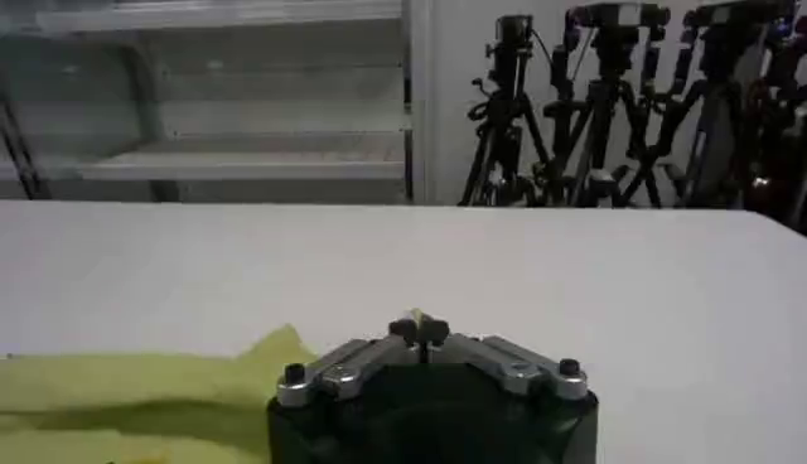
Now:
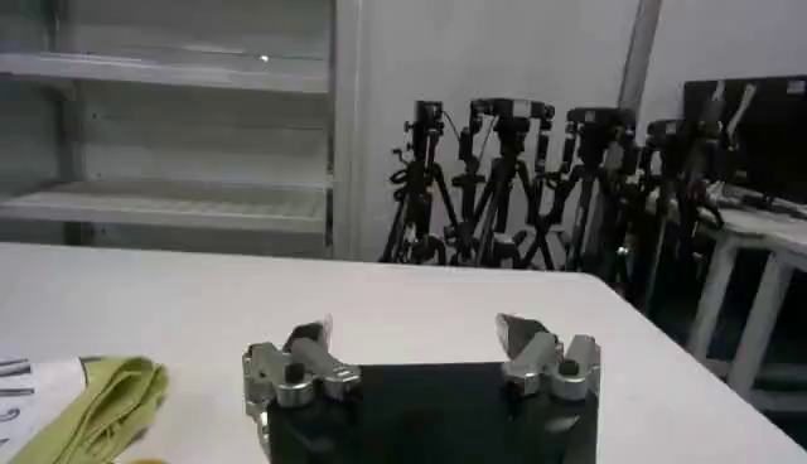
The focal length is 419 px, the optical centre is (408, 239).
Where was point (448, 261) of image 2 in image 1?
[537, 203]
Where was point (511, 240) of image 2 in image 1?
[610, 176]
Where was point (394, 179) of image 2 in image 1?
[473, 115]
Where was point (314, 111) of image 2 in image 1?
[386, 42]
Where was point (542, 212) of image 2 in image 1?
[648, 142]
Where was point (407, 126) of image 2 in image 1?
[489, 51]
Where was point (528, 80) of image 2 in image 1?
out of view
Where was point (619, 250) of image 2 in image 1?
[756, 182]
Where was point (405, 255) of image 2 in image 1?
[489, 198]
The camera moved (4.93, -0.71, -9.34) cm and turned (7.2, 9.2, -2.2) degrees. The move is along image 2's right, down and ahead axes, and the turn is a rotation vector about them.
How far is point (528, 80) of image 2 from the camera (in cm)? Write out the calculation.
Same point in image 1: out of view, so can't triangulate
Depth by eye ≈ 162.0 cm
